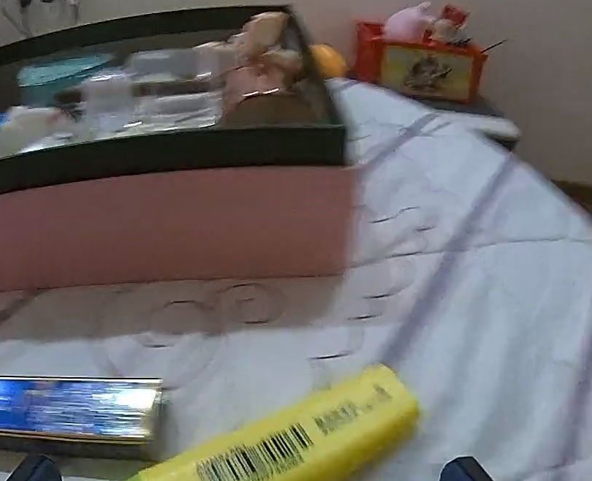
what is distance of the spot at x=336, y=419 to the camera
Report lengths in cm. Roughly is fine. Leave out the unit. 11
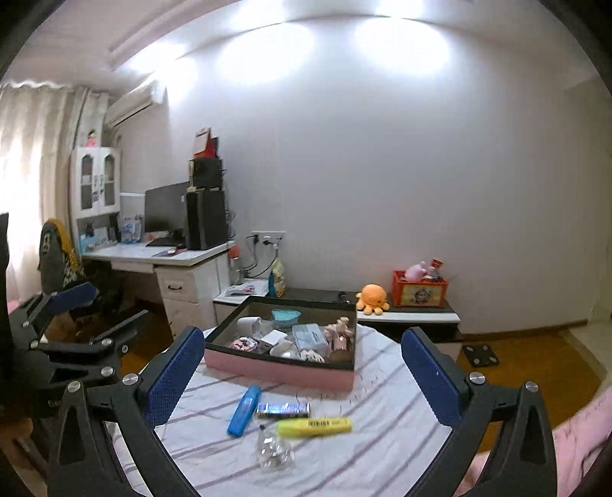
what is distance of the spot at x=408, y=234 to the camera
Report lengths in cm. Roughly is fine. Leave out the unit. 139
